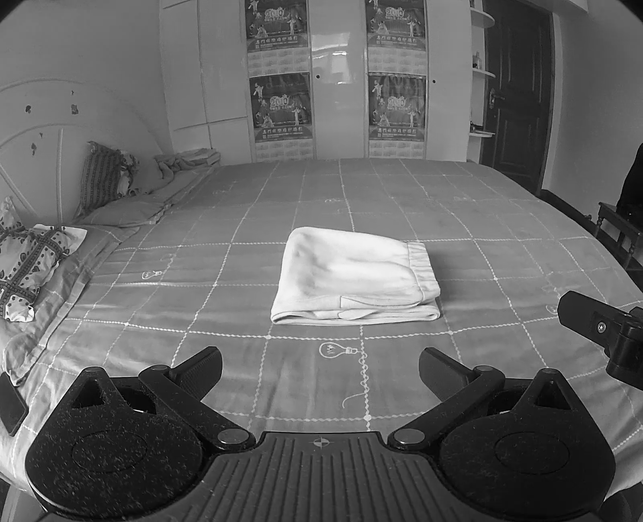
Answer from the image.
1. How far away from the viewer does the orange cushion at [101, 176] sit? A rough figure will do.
93 cm
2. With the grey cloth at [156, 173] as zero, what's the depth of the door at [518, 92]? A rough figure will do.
71 cm
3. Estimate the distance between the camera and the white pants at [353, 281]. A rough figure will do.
53 cm
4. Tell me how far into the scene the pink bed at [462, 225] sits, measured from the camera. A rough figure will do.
75 cm
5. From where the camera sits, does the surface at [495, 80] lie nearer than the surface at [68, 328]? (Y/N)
N
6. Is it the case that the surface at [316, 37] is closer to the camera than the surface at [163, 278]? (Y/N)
N
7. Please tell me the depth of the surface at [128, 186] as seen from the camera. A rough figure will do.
108 cm
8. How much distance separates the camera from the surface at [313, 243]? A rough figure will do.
63 cm
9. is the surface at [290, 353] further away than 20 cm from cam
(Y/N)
Y
